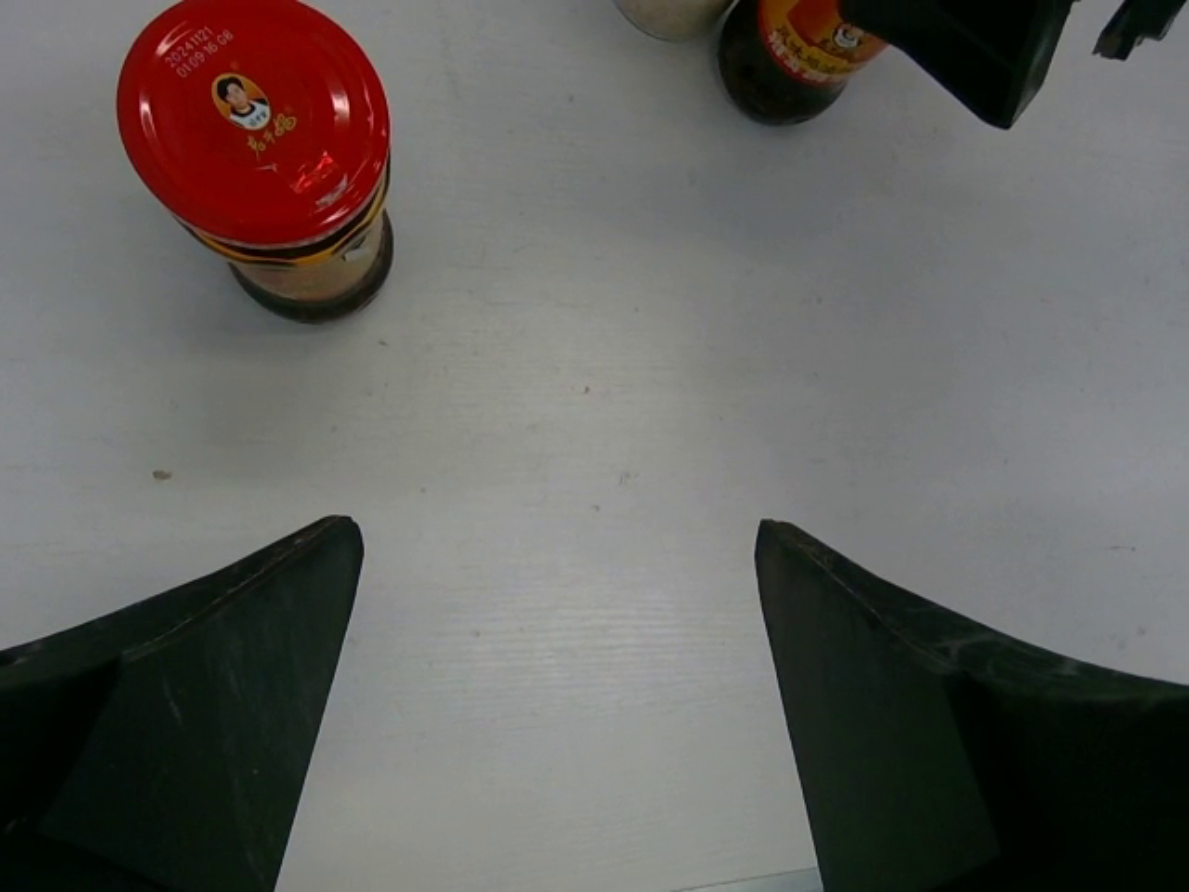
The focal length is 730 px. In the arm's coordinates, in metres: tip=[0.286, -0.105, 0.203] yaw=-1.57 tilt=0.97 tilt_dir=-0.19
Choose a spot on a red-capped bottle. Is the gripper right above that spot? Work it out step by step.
Red-capped bottle: at (790, 54)
Spot straight below the gripper: (457, 514)
Offset right in the picture ≈ 0.136 m
Offset up in the picture ≈ 0.202 m
Picture right, in the arm's axes = (cos(yaw), sin(yaw)) = (cos(-1.57), sin(-1.57)) = (0.001, -1.000)
Picture up, in the arm's axes = (-sin(yaw), cos(yaw)) = (1.000, 0.001)
Move = offset right × picture right + offset up × picture up = 0.136 × (0.001, -1.000) + 0.202 × (1.000, 0.001) = (0.202, -0.136) m
New position = tip + move = (0.286, -0.105) + (0.202, -0.136) = (0.488, -0.241) m
Distance to move = √(0.202² + (-0.136)²) = 0.244 m
Lined up (within 0.02 m)? 0.244 ≥ 0.02, so no
